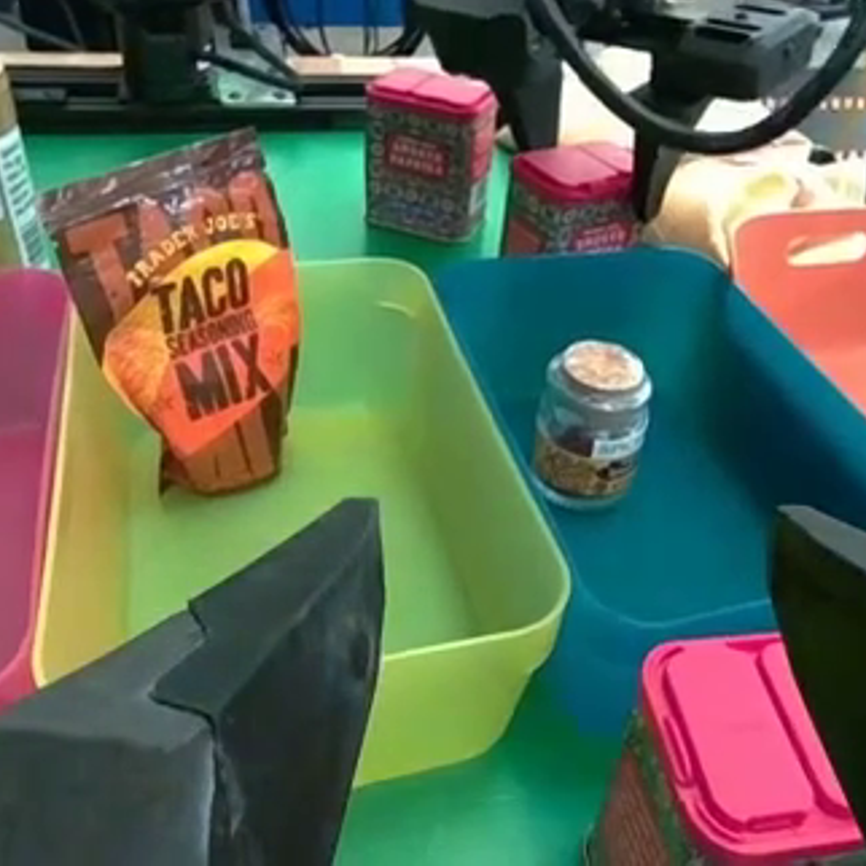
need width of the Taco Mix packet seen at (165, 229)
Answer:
2.6 inches
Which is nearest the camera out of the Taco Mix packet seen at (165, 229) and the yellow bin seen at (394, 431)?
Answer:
the Taco Mix packet
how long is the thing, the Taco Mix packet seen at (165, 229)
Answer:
4.6 inches
